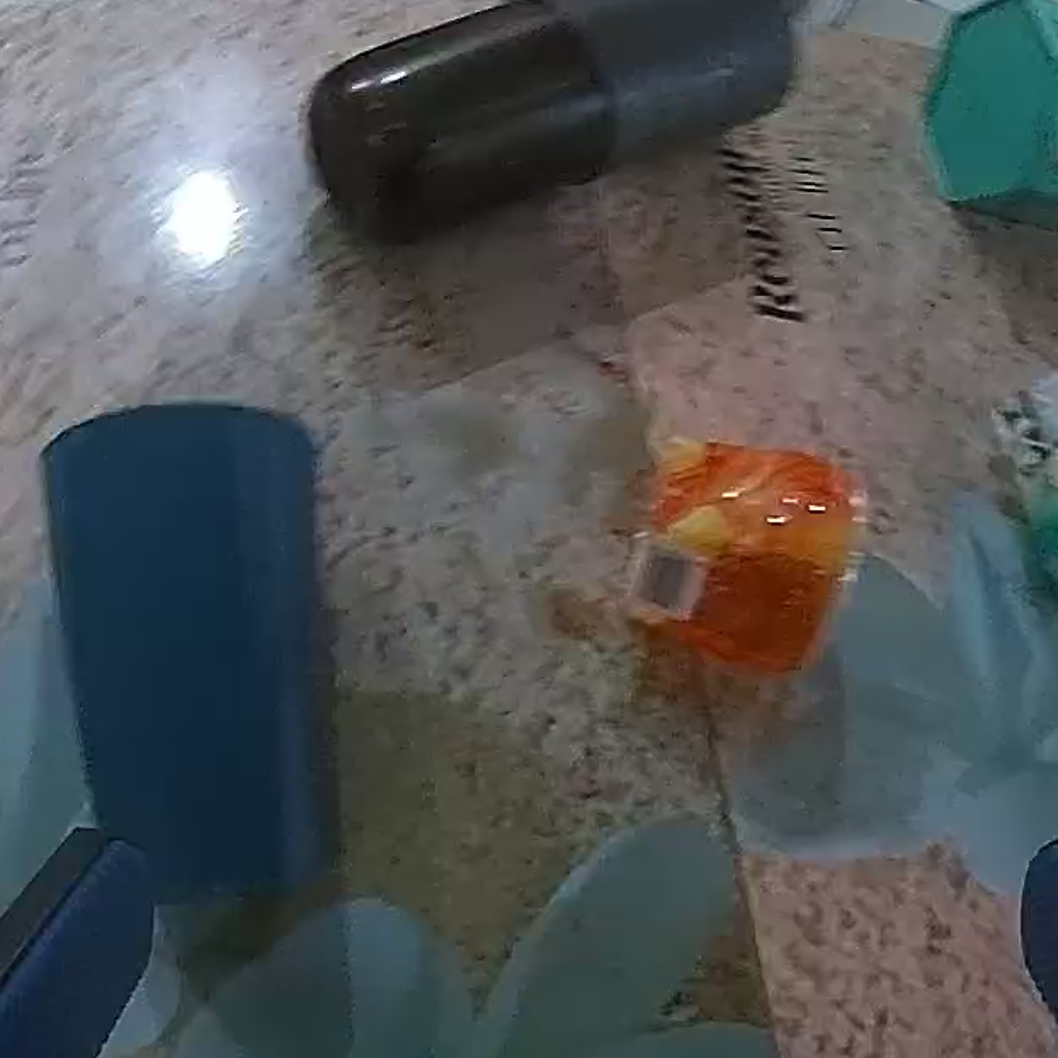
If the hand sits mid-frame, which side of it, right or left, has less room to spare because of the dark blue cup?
Left.
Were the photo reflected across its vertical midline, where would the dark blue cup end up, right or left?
Right.
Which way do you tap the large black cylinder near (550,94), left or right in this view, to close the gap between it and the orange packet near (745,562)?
Right.
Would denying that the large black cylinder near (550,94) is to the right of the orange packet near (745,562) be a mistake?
No.
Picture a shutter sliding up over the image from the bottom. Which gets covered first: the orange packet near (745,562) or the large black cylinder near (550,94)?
The orange packet.
